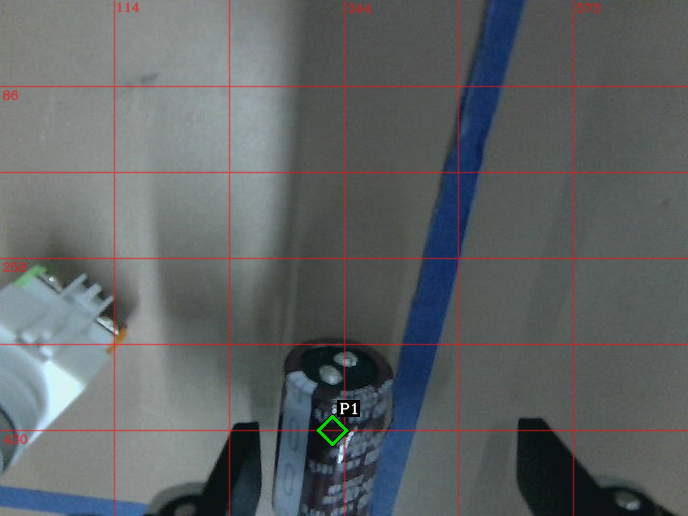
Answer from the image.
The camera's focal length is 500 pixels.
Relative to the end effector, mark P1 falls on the left.
